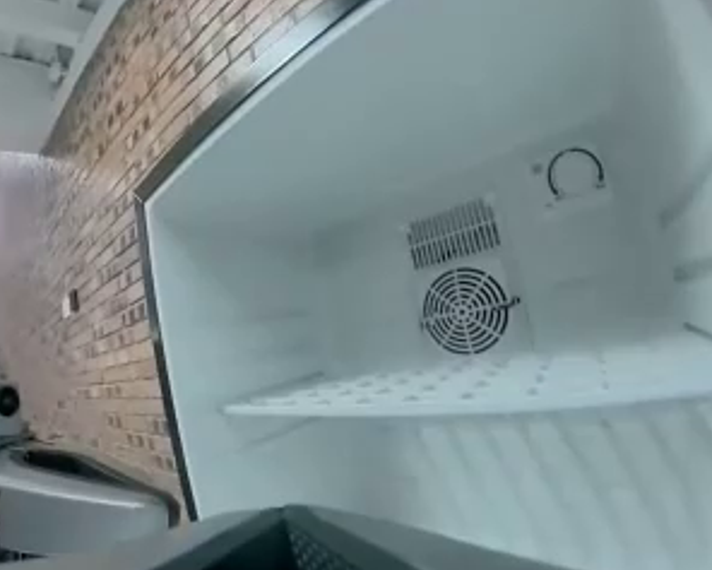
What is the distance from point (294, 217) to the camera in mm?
380

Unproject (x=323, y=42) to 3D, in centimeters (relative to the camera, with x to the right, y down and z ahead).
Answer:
(-1.3, -12.8, 17.4)

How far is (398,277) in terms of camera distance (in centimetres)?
38.6

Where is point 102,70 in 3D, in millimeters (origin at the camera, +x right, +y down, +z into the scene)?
(-954, -881, 1112)

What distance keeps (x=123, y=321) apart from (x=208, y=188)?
986 millimetres

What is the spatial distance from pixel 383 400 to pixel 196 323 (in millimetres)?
187

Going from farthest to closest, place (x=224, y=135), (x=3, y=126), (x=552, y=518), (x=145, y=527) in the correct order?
1. (x=3, y=126)
2. (x=552, y=518)
3. (x=224, y=135)
4. (x=145, y=527)

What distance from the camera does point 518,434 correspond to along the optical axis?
319 mm

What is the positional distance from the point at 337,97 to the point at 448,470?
353 millimetres

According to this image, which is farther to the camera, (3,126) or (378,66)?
(3,126)

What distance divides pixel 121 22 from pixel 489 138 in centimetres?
149.7

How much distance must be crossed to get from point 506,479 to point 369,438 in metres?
0.16

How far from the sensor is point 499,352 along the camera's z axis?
0.32 m

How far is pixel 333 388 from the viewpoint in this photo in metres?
0.32

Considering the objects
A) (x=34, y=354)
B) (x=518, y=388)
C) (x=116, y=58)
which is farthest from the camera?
(x=34, y=354)

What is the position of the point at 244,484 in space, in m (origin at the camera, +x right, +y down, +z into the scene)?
(-0.101, 0.189, 0.300)

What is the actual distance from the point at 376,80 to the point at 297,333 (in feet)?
0.89

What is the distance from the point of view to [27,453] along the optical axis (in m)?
0.12

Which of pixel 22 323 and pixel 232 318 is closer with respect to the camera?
pixel 232 318

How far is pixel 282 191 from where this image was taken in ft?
1.06

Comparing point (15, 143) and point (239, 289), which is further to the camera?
point (15, 143)

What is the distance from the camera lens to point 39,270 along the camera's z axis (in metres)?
1.59

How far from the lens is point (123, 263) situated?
1.01 metres
